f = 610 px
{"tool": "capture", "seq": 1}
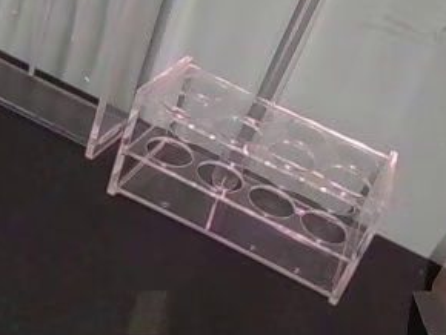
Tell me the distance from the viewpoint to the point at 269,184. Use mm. 423 millimeters
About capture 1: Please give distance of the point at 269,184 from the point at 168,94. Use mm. 94 millimeters
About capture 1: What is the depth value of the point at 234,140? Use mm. 427 millimeters
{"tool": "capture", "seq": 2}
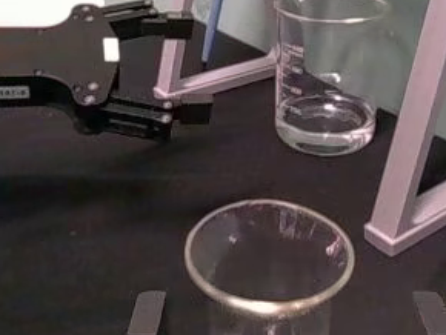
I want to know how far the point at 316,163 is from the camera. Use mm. 488 millimeters
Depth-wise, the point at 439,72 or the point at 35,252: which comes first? the point at 439,72
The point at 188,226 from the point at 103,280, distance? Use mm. 71 millimeters
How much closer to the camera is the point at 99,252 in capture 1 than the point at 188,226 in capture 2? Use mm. 81 millimeters
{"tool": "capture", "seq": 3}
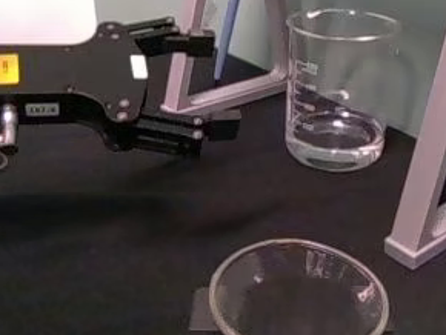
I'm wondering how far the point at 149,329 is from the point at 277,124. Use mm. 287 millimeters
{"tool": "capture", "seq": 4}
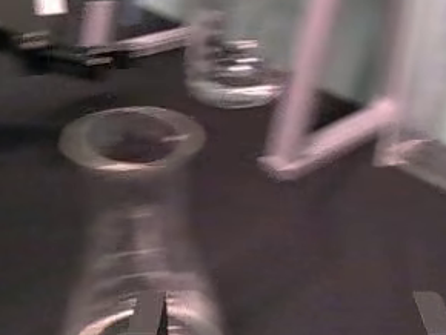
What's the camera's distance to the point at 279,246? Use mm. 408 millimeters
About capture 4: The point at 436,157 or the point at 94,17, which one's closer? the point at 436,157
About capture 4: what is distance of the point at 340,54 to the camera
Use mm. 602 millimeters
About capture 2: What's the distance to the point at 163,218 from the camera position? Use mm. 427 millimeters
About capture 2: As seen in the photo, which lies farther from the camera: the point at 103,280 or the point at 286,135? the point at 286,135
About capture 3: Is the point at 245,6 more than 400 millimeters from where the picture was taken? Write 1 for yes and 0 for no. 1
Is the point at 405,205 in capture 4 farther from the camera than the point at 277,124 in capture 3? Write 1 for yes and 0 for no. 0
